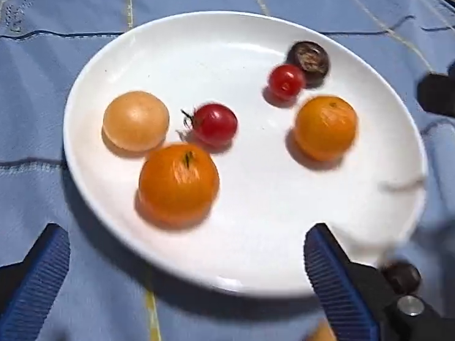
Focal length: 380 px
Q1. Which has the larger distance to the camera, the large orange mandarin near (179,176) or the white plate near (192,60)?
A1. the white plate

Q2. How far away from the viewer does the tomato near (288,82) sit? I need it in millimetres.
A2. 285 mm

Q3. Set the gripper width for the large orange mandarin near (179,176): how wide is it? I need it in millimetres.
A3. 44 mm

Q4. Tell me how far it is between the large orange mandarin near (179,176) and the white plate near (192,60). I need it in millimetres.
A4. 150 mm

